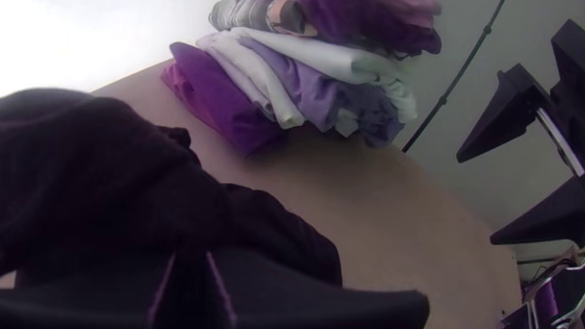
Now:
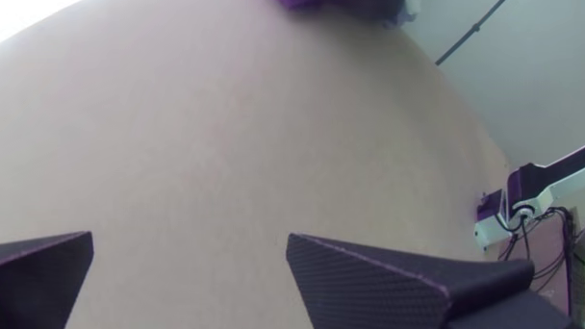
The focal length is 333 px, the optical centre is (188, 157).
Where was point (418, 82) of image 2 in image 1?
[416, 207]
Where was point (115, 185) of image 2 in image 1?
out of view
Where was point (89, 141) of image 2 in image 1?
out of view
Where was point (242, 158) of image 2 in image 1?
out of view
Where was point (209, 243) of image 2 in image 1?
out of view
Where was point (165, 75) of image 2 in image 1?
hidden
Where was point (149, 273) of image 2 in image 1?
out of view
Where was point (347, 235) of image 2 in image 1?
out of view
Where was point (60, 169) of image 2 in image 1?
out of view
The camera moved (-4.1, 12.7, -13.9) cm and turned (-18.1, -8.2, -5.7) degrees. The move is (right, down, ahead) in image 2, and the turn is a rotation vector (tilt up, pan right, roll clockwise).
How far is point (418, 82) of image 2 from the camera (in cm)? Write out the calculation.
In image 1: (416, 207)
Lens distortion: too large to triangulate
Depth by eye ≈ 49.2 cm
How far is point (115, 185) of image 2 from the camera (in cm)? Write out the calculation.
In image 1: out of view, so can't triangulate
Depth by eye ≈ 29.8 cm
